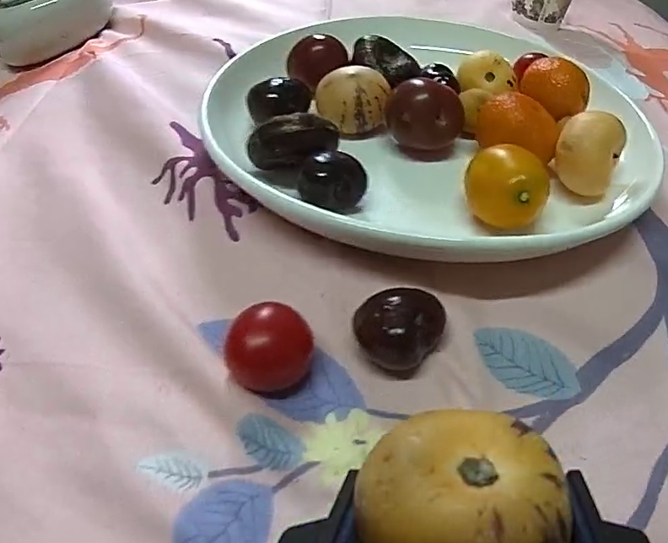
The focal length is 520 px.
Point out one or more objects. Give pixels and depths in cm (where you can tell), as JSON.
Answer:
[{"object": "red tomato", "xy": [268, 347], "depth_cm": 16.9}, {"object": "white oval plate", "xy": [631, 202], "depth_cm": 21.1}, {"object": "pale yellow striped melon-like fruit", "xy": [462, 510], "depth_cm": 8.2}, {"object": "dark plum", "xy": [399, 328], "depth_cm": 17.6}, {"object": "pink tablecloth", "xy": [40, 252], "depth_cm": 24.0}, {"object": "lidded white jar", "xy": [55, 8]}]

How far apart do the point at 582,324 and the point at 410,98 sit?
0.139 meters

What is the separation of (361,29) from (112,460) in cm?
31.5

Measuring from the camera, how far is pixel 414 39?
355 millimetres

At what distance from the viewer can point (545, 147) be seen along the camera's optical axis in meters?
0.242

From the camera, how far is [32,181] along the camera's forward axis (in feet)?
0.941

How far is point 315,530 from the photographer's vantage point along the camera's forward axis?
3.62 inches

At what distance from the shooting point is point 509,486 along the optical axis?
85 millimetres

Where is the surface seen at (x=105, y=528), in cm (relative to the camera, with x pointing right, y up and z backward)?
(-8.1, -7.9, -14.6)

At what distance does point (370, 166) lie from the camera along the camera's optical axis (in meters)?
0.265

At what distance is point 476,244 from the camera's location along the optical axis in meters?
0.184

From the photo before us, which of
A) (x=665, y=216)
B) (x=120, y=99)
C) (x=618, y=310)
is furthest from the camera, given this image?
(x=120, y=99)

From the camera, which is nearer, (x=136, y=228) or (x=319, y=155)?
(x=319, y=155)

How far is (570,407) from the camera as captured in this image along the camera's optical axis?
17.1cm

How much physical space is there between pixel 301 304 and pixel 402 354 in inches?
1.98

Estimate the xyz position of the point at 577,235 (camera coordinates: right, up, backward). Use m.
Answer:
(0.093, 0.016, -0.186)

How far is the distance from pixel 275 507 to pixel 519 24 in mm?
481

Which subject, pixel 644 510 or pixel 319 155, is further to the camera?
pixel 319 155
